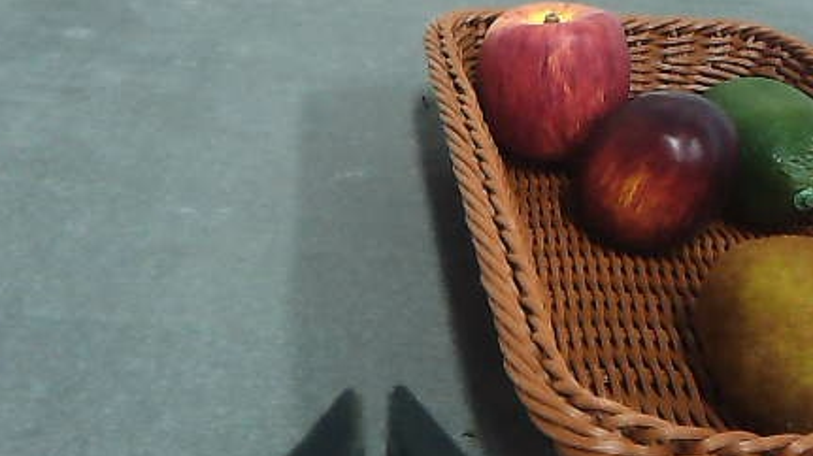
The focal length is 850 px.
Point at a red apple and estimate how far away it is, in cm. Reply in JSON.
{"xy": [553, 57], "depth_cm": 36.7}
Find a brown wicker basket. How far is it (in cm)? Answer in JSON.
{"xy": [602, 358], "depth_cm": 29.6}
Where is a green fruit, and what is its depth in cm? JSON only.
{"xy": [791, 146], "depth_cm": 34.6}
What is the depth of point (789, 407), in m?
0.251
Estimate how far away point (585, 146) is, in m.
0.360
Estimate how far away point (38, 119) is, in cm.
42.6
